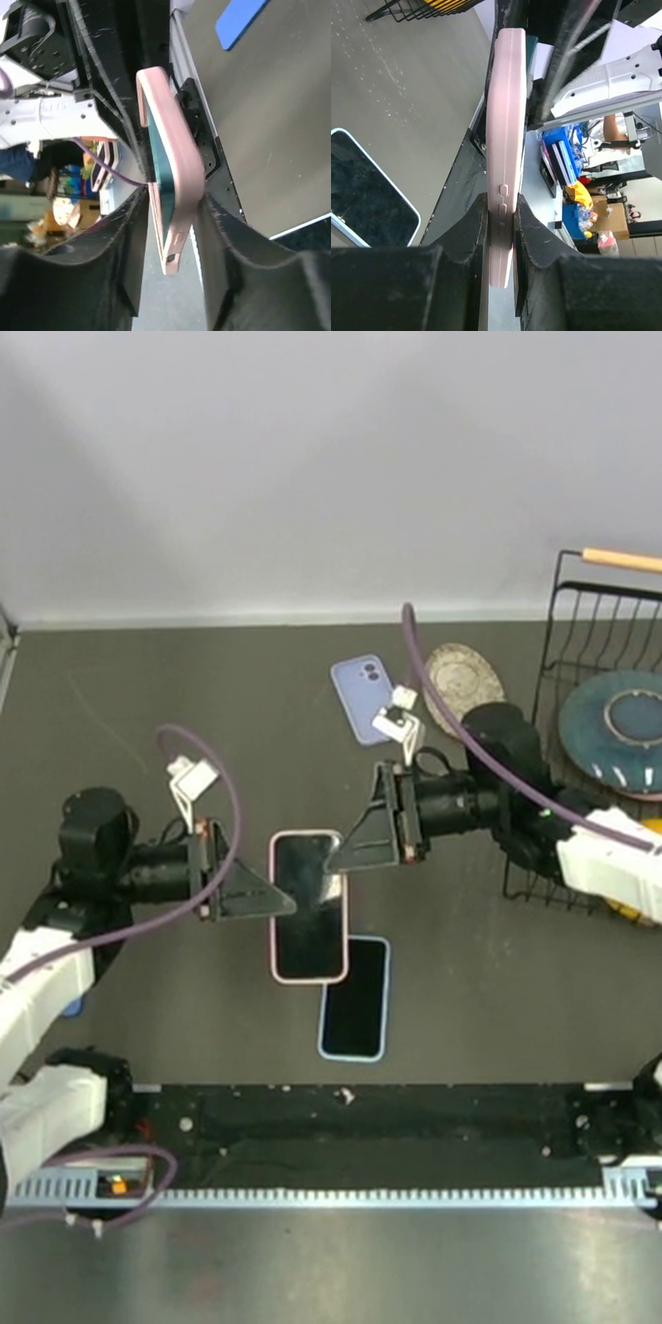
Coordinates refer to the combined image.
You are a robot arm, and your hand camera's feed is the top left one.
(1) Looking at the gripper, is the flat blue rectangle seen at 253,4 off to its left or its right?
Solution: right
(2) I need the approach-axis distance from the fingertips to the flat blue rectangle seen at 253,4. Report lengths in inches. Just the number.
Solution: 14.2
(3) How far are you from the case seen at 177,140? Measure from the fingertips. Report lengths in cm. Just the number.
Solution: 4.1
